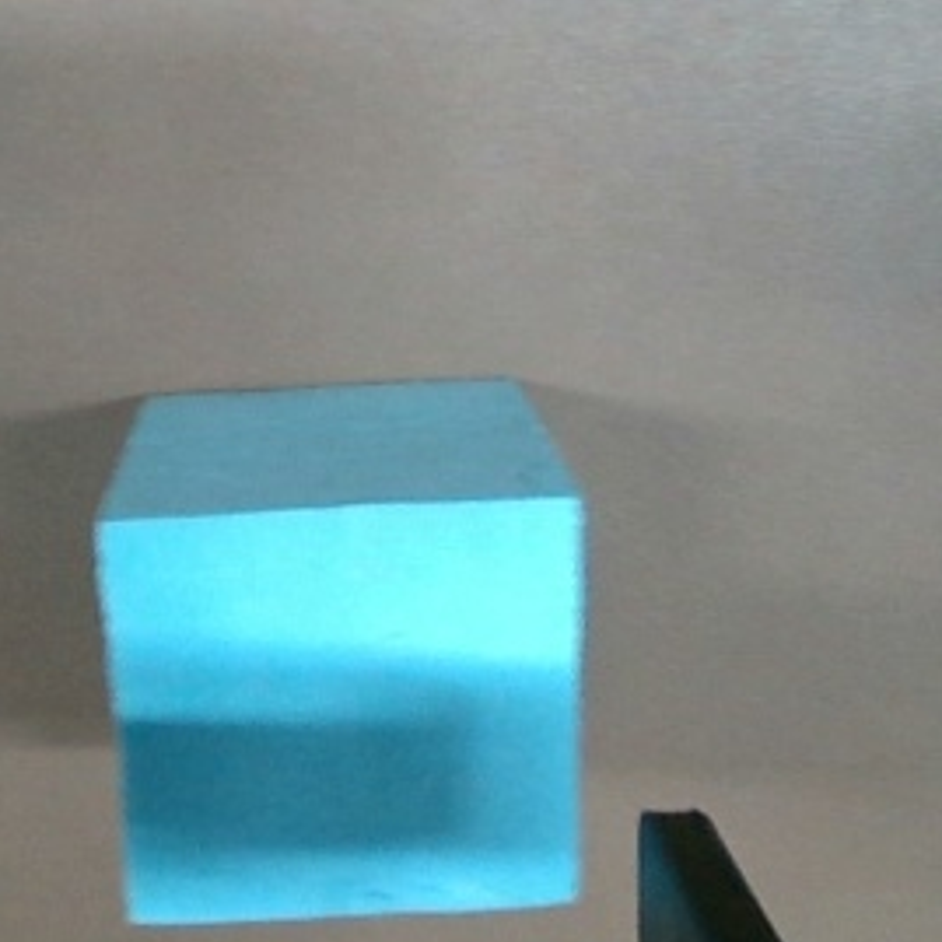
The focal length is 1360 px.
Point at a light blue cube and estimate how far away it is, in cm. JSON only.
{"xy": [337, 562], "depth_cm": 17.2}
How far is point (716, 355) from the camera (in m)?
0.225
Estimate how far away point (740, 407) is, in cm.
22.8
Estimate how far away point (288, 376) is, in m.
0.225
